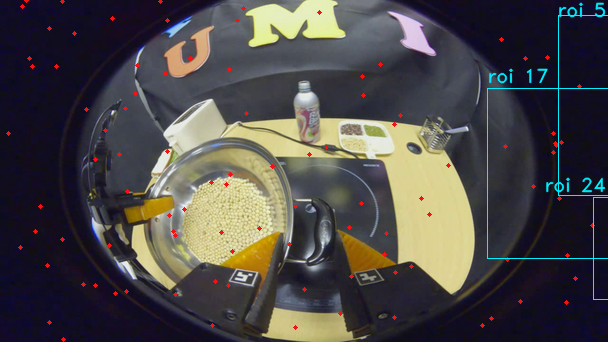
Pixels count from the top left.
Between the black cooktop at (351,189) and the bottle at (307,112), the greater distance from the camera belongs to the bottle.
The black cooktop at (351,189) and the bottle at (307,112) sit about 0.24 m from each other.
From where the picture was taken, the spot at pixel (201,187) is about 0.24 m away.
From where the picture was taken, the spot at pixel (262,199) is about 0.22 m away.
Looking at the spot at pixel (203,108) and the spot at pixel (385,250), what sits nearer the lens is the spot at pixel (385,250).
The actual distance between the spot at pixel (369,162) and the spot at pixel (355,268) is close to 0.28 m.
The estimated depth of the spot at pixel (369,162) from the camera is 0.32 m.
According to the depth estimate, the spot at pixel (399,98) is 0.47 m from the camera.
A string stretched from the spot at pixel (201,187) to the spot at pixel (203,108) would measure 0.38 m.
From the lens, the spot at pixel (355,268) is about 0.08 m away.
